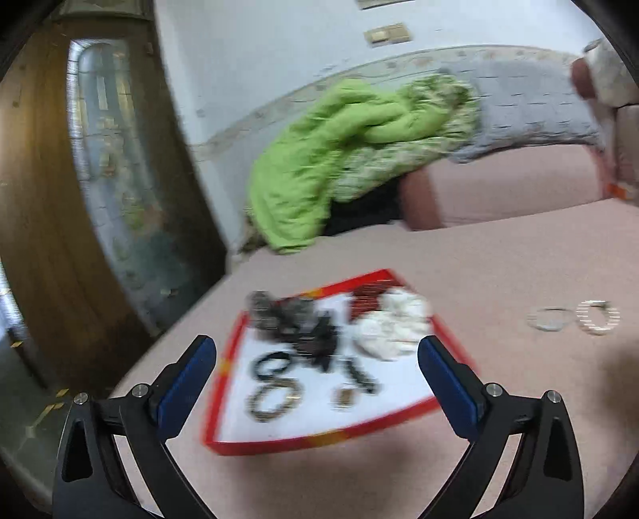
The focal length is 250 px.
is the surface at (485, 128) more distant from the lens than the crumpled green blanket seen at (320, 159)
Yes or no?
No.
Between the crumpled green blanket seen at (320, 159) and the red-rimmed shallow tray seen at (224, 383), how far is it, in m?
0.649 m.
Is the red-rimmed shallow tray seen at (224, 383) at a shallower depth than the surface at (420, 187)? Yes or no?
Yes.
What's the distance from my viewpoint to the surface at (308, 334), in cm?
29.8 cm.
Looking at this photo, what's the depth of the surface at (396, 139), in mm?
608 mm.
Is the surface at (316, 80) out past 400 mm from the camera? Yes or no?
Yes.
